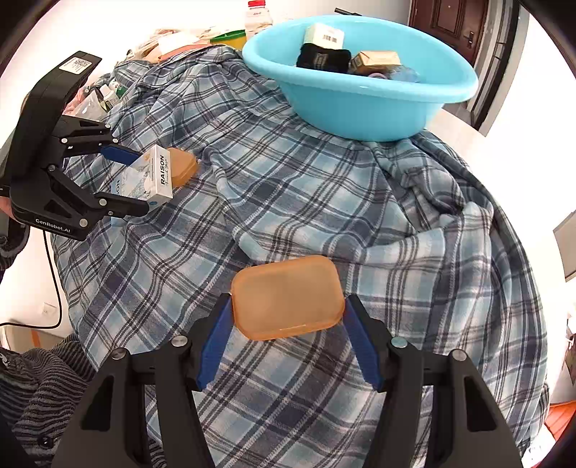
Along the camera's viewing axis, the spot at pixel (237, 191) is 22.1 cm out.
Subtracting the depth of the spot at pixel (211, 367) from that of the spot at pixel (288, 400) gives 6.2 cm.
The spot at pixel (361, 173) is at a depth of 22.7 cm.
The camera's distance to the spot at pixel (386, 300) comes out to 16.4 cm.
